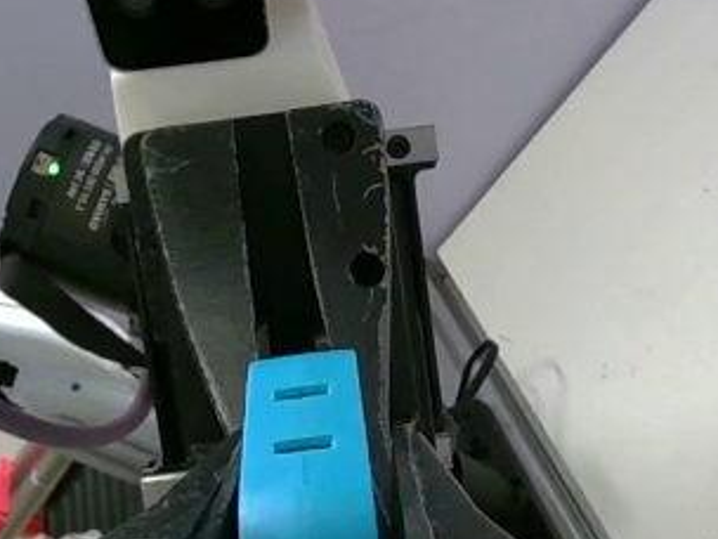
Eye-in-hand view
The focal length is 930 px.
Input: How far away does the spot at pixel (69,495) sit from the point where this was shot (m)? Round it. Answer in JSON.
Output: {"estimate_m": 1.37}
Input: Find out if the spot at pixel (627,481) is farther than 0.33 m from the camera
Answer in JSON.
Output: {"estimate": true}
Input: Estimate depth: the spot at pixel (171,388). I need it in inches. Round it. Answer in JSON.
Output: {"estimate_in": 9}
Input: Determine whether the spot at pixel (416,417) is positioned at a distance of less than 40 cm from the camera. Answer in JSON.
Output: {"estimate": true}
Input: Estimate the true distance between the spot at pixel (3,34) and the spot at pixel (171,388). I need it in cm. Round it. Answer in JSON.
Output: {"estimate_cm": 53}
